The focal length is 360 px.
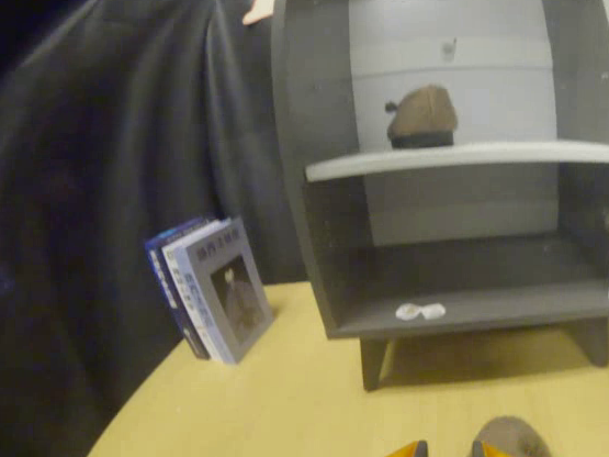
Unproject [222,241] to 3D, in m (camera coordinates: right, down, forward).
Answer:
(-0.140, 0.017, 0.598)

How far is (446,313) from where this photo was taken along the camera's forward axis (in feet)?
1.206

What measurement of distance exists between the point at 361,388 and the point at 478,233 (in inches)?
15.58

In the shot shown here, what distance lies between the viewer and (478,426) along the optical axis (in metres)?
0.307

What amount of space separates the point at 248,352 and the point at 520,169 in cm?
62.1

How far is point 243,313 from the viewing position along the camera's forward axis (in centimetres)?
62.5

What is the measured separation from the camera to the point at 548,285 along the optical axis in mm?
374

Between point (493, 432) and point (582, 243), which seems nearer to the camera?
point (493, 432)

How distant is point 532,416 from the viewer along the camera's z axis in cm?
28.9

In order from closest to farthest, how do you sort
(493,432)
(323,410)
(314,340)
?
(493,432) < (323,410) < (314,340)

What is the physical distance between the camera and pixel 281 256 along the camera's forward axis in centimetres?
95.7

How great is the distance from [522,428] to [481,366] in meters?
0.193

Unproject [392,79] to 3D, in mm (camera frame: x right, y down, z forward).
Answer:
(120, -304, 579)

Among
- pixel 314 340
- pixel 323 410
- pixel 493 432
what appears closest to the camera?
pixel 493 432

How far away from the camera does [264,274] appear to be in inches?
38.81

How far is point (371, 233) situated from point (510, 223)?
26.5 centimetres

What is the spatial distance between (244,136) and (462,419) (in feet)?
2.782

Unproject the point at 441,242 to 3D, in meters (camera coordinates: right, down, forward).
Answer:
(0.254, 0.027, 0.638)

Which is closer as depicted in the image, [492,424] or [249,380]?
[492,424]

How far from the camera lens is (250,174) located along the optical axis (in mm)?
922

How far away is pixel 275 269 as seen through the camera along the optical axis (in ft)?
3.190

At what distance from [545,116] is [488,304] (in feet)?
1.351

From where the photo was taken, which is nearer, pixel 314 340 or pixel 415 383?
pixel 415 383
